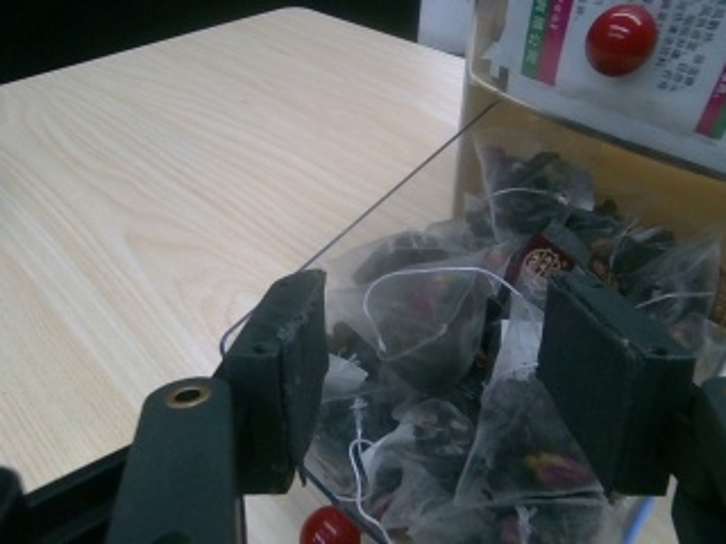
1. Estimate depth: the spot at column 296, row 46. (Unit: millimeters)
around 494 millimeters
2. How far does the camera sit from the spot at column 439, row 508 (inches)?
around 5 inches
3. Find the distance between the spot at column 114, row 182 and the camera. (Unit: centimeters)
around 33 centimeters
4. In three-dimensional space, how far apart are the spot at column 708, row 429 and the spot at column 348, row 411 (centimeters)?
around 11 centimeters
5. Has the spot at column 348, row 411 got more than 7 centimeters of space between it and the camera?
yes
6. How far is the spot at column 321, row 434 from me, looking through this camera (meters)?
around 0.15 meters
